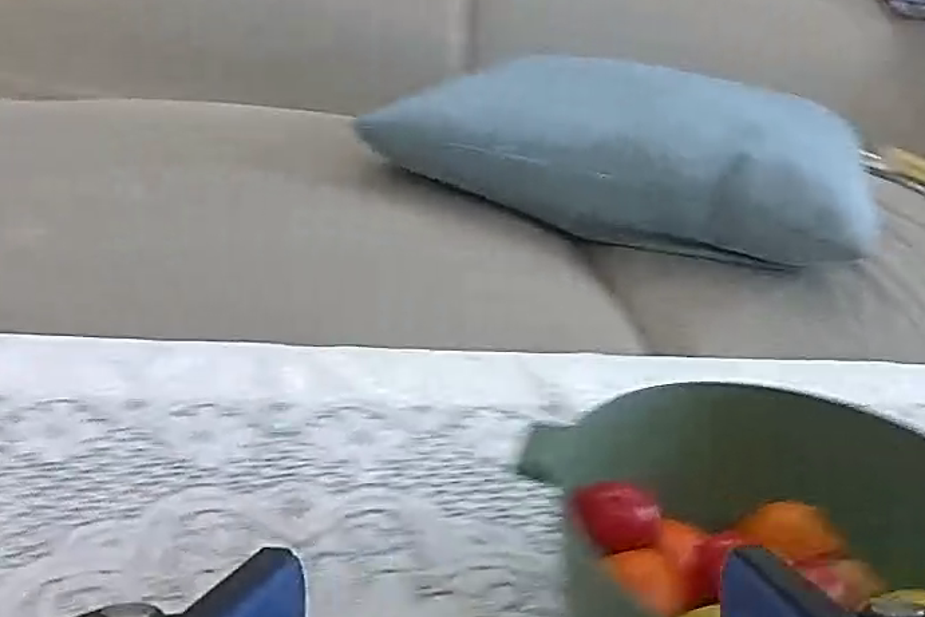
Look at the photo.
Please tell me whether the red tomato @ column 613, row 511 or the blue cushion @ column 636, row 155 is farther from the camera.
Farther: the blue cushion
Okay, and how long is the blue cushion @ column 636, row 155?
44.9 cm, roughly.
